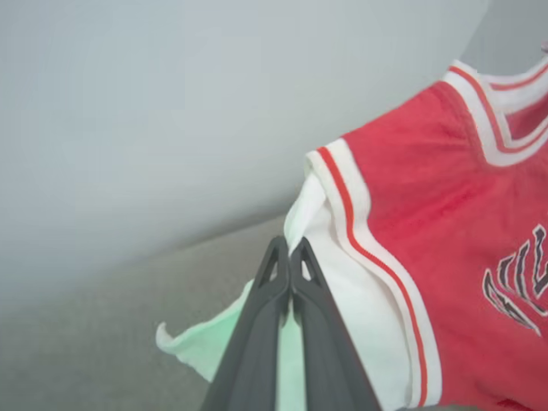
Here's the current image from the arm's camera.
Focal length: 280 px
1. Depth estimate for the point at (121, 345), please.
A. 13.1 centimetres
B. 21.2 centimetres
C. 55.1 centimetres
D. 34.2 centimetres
B.
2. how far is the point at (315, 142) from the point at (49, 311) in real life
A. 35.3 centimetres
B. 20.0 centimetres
A.
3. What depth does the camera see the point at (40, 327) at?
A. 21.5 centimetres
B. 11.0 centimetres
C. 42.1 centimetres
A.
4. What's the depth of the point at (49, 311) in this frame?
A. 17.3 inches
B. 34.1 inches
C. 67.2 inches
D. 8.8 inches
D.
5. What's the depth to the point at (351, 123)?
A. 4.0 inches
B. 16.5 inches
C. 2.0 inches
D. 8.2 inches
B.
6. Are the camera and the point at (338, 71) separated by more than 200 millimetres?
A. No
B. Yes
B.
